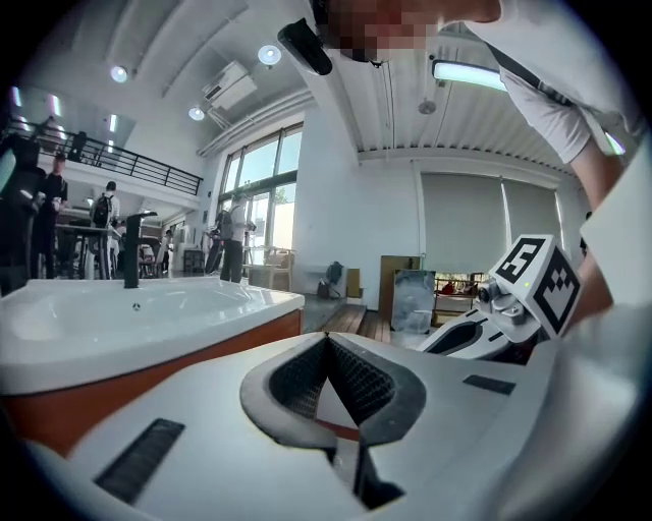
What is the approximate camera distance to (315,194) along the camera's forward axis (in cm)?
333.3

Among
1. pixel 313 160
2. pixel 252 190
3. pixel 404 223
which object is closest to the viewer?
pixel 404 223

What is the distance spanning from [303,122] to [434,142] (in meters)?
4.09

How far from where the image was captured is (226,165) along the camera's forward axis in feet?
17.23

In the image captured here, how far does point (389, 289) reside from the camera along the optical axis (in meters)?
2.72

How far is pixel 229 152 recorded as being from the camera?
5184 mm

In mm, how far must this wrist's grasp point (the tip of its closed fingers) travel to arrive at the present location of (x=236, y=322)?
205

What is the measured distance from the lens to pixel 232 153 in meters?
5.27

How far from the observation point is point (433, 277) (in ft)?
6.34

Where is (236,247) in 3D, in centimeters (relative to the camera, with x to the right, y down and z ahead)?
(-134.2, -15.7, 212.0)

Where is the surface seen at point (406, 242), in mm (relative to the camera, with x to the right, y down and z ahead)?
(1497, -289, 2655)

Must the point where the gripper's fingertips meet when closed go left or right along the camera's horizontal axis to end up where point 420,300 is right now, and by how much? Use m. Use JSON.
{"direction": "right", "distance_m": 1.361}

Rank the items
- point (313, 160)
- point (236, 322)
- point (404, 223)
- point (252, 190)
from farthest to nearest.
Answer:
point (252, 190)
point (313, 160)
point (404, 223)
point (236, 322)

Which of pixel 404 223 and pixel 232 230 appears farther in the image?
pixel 404 223

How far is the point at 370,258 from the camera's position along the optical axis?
2.90 meters

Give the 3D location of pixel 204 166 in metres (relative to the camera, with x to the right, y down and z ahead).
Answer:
(-5.644, -4.268, 5.372)

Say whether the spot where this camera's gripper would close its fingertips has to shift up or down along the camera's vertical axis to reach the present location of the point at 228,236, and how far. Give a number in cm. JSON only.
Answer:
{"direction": "up", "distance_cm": 36.9}

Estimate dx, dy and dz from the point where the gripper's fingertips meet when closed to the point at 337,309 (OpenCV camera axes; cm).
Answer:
(17.6, 77.6, 227.4)

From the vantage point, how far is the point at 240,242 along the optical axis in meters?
2.17

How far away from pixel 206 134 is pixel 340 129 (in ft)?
23.93

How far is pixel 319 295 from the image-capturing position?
9.159 ft

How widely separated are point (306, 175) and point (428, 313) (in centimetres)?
377.6

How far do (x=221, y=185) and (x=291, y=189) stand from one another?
12.196 ft

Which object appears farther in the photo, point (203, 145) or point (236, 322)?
point (203, 145)

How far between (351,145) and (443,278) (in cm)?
297.4

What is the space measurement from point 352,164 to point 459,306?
3.48 meters

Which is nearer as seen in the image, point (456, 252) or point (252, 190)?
point (456, 252)
